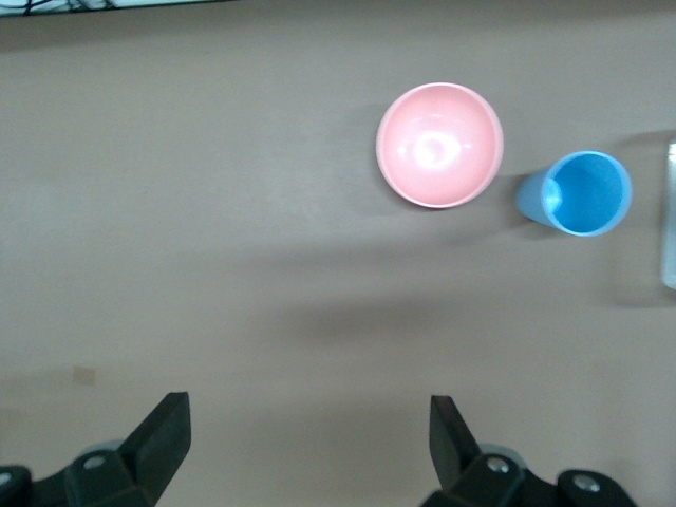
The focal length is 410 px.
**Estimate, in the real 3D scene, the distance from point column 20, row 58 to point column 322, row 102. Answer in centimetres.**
Roughly 37.8 centimetres in a straight line.

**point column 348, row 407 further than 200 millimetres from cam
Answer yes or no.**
yes

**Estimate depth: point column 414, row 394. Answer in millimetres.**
About 536 millimetres from the camera.

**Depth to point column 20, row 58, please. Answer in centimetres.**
I'd estimate 50.2 centimetres.

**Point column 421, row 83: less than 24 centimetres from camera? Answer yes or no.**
no

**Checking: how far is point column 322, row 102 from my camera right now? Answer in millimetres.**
499 millimetres from the camera.

